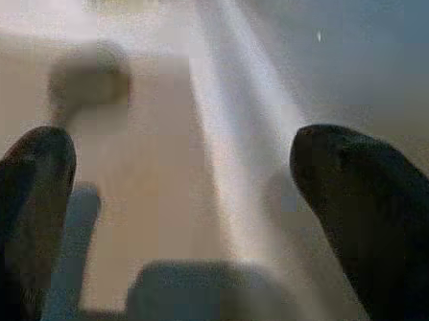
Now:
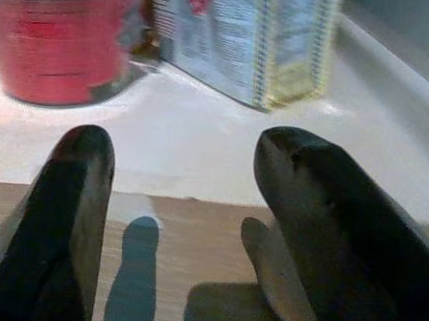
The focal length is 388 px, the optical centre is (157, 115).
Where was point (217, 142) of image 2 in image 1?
[43, 10]
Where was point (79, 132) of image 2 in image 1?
on the gripper
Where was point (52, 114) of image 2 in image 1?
out of view
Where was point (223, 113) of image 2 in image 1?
out of view
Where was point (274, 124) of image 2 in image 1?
[102, 7]
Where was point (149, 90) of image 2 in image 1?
out of view
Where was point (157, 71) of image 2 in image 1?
out of view
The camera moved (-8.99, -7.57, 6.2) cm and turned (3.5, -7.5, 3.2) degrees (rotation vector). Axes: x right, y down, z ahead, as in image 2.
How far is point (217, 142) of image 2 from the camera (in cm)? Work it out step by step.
Match in image 1: (43, 10)
Lens distortion: small
Without the rotation = (43, 10) rotated by (-3.5, 7.5, -3.2) degrees = (93, 43)
Shift in x = 93 - 217 = -124 px
Pixels from centre = 93 - 157 = -64 px
Depth = (focal length * move right - pixels from centre * move ahead) / shift = (388 * (-8.99) - (-64) * 6.2) / (-124) = (-3488.12 - (-396.8)) / (-124) = -3091.32 / (-124) = 24.9 cm
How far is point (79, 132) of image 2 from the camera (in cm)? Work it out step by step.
Match in image 1: it moves with the camera, so can't triangulate
Estimated depth ≈ 9.7 cm
